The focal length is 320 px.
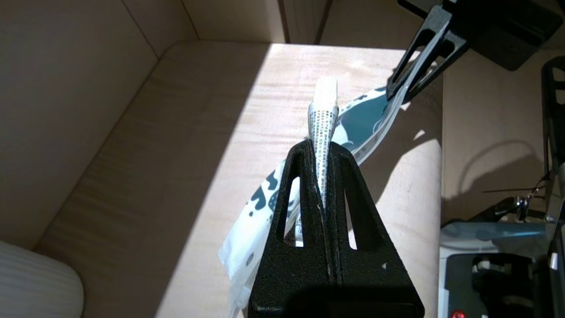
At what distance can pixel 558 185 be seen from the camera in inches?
16.69

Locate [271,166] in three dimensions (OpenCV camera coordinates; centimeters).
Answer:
(-1.1, 0.7, 31.5)

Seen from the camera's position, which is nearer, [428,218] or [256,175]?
[428,218]

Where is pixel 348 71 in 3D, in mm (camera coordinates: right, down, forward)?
(77, -103, 368)

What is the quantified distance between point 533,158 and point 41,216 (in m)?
1.29

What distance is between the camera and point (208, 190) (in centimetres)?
31.1

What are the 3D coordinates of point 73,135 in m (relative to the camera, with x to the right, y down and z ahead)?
(-0.214, -0.025, 0.330)

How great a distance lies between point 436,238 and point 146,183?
280 mm

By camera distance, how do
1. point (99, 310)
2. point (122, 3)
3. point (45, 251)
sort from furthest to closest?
point (122, 3) > point (45, 251) > point (99, 310)

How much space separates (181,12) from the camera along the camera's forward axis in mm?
414

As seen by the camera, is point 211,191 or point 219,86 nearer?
point 211,191

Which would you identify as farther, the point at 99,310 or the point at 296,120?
the point at 296,120

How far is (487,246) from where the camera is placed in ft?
2.30

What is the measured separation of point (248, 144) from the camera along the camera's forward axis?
33.4cm

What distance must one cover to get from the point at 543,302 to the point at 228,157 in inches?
19.33

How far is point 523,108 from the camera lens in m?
1.13

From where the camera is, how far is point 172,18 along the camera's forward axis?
41.8cm

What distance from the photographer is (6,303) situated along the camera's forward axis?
20.4 cm

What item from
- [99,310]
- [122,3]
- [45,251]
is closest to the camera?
[99,310]

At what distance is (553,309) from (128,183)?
1.829 ft

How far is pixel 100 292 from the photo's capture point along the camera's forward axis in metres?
0.27

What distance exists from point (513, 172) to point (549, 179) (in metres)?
0.66

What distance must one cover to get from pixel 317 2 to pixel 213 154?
1.35m
